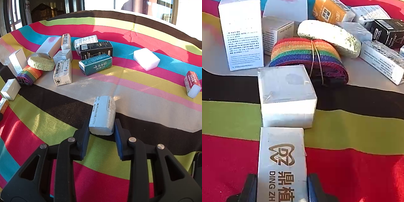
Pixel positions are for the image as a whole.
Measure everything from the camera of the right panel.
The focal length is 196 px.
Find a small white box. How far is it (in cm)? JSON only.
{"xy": [287, 95], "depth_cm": 13.6}
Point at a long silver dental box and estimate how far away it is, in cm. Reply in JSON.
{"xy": [282, 184], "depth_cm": 11.0}
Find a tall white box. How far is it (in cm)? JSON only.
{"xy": [241, 32], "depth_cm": 18.2}
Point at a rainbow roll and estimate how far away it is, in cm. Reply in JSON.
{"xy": [306, 56], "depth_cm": 17.2}
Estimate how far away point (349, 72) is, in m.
0.213
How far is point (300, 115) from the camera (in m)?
0.144
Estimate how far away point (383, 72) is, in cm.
21.2
